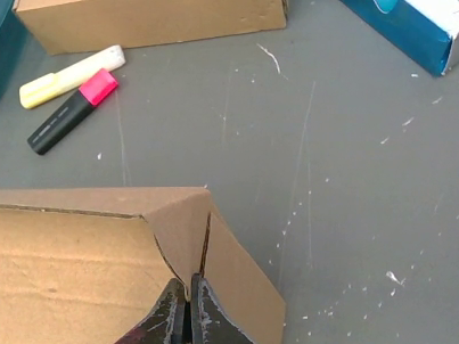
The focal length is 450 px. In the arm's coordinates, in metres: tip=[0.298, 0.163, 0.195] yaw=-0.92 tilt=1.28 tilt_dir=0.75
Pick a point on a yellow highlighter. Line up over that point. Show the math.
Yellow highlighter: pixel (50, 86)
Spot straight below the gripper: (190, 287)
Error right in the picture ≈ -0.209 m
Error up in the picture ≈ 0.266 m
Picture right, in the arm's axes = (cos(yaw), sin(yaw)) = (cos(-0.92), sin(-0.92)) = (0.606, -0.796)
Picture up, in the arm's axes = (-sin(yaw), cos(yaw)) = (0.796, 0.606)
Move = error right · picture right + error up · picture up = -0.209 · (0.606, -0.796) + 0.266 · (0.796, 0.606) = (0.085, 0.328) m
Target = tip + move = (0.298, 0.163) + (0.085, 0.328) = (0.383, 0.491) m
Length of the move = √(0.085² + 0.328²) = 0.339 m
Already lined up (within 0.02 m)? 0.339 ≥ 0.02, so no
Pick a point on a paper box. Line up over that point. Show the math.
Paper box: pixel (27, 275)
Spot straight below the gripper: (190, 287)
Error right in the picture ≈ -0.069 m
Error up in the picture ≈ 0.011 m
Picture right, in the arm's axes = (cos(yaw), sin(yaw)) = (cos(-0.92), sin(-0.92)) = (0.606, -0.796)
Picture up, in the arm's axes = (-sin(yaw), cos(yaw)) = (0.796, 0.606)
Move = error right · picture right + error up · picture up = -0.069 · (0.606, -0.796) + 0.011 · (0.796, 0.606) = (-0.033, 0.062) m
Target = tip + move = (0.298, 0.163) + (-0.033, 0.062) = (0.265, 0.225) m
Length of the move = √((-0.033)² + 0.062²) = 0.070 m
Already lined up (within 0.02 m)? 0.070 ≥ 0.02, so no
